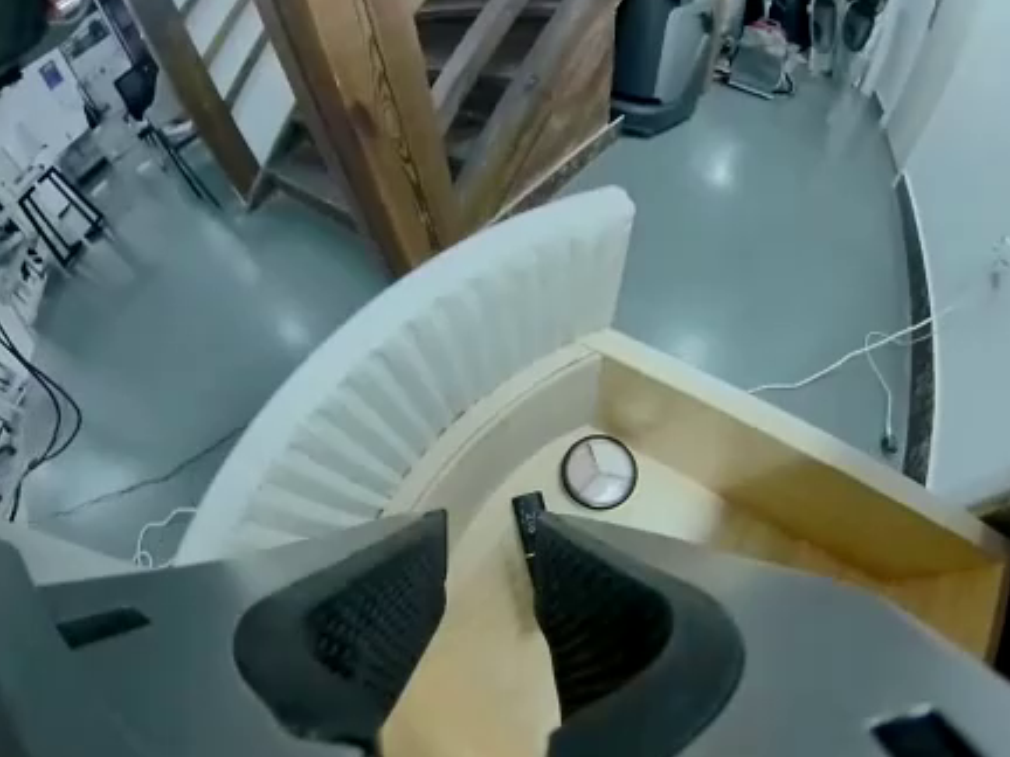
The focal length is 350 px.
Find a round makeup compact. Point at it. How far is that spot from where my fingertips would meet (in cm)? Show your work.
Where the fingertips would meet: pixel (473, 510), depth ≈ 10.7 cm
Round makeup compact: pixel (595, 473), depth ≈ 21.8 cm
Ahead = object depth − fingertip depth = 21.8 − 10.7 = 11.1 cm
Right of the fingertips ≈ 7.2 cm
Down from the fingertips ≈ 3.1 cm
Total distance = √(ahead² + right² + down²) = √(11.1² + 7.2² + 3.1²) = 13.6 cm
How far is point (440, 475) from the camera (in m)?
0.152
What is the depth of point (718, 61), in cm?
159.0
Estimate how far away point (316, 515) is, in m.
0.105
